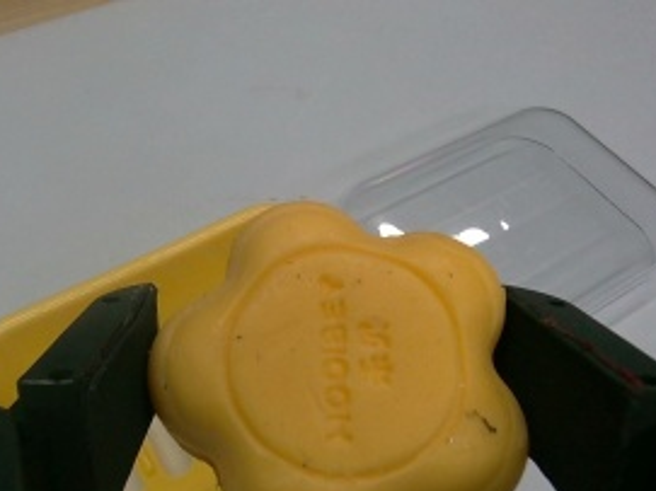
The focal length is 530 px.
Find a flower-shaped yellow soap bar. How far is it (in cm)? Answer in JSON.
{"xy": [328, 388], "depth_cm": 7.4}
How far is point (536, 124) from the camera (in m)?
0.270
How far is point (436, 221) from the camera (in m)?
0.237
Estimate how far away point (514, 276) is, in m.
0.224
